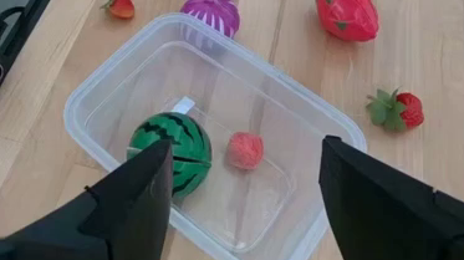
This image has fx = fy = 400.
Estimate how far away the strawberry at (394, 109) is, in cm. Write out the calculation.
Actual span: about 3.3 cm
Edge pixels: (394, 91), (394, 130)
Span in pixels = 130 - 91 = 39 px
Depth = focal length * actual span / span in pixels = 400 * 3.3 / 39 = 33.8 cm
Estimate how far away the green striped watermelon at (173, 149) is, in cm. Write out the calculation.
Actual span: about 5.5 cm
Edge pixels: (142, 124), (206, 175)
Span in pixels = sqrt((206 - 142)^2 + (175 - 124)^2) = 82 px
Depth = focal length * actual span / span in pixels = 400 * 5.5 / 82 = 26.8 cm
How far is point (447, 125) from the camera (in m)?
0.350
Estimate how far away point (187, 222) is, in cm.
22.1
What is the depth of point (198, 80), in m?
0.345
